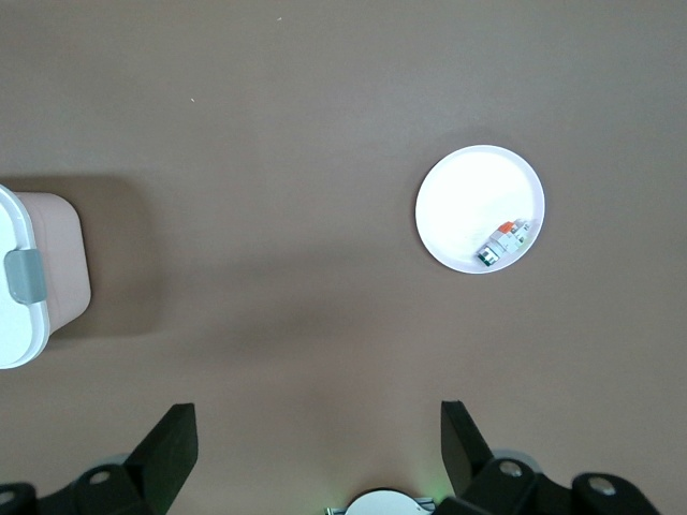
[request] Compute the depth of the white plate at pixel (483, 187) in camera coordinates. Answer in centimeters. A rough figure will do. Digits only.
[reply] 60
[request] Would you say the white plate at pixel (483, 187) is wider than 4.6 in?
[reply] Yep.
